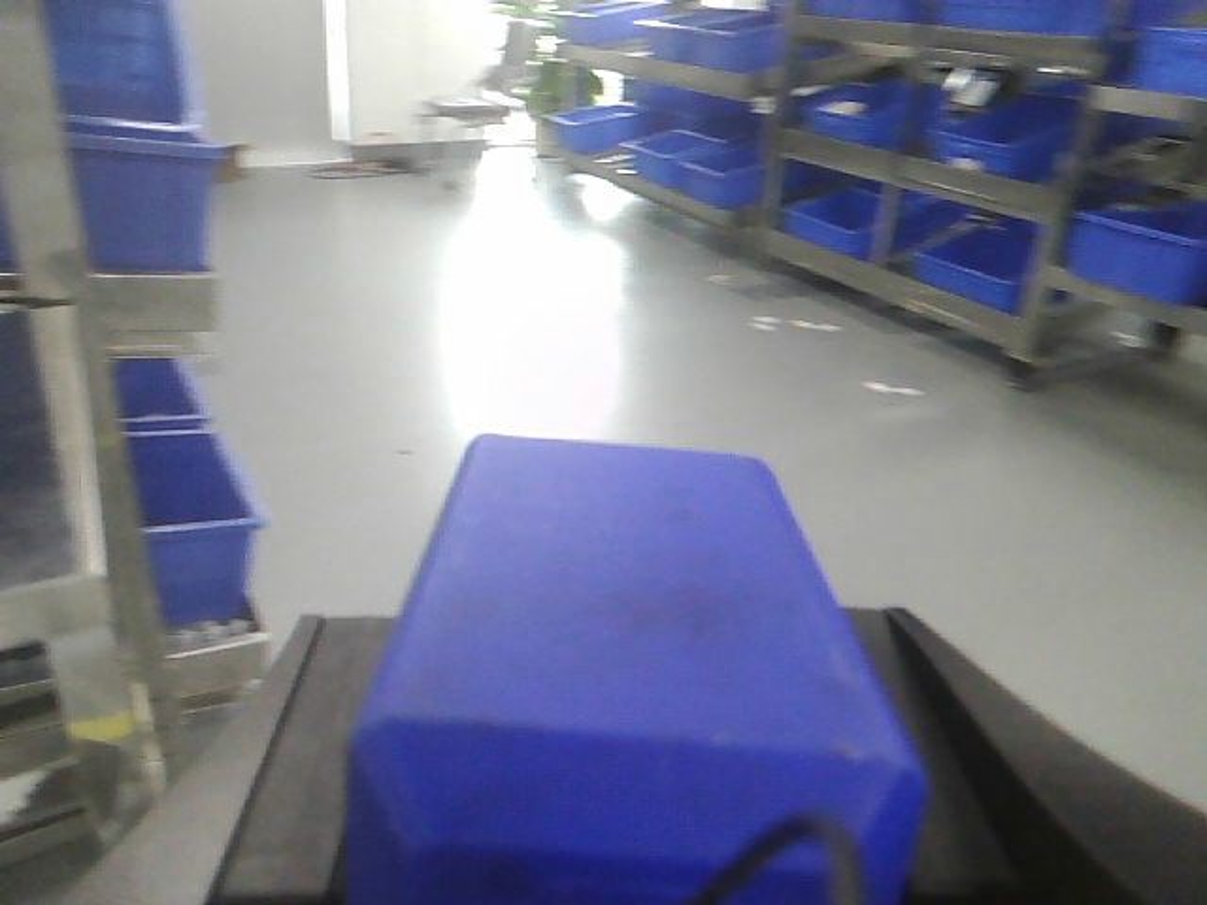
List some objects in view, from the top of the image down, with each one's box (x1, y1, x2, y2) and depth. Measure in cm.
blue plastic bin: [45, 0, 200, 123]; 107.0 cm
blue plastic bin: [1130, 28, 1207, 96]; 231.4 cm
blue plastic bin: [1067, 202, 1207, 304]; 232.3 cm
blue plastic bin: [128, 432, 262, 626]; 151.9 cm

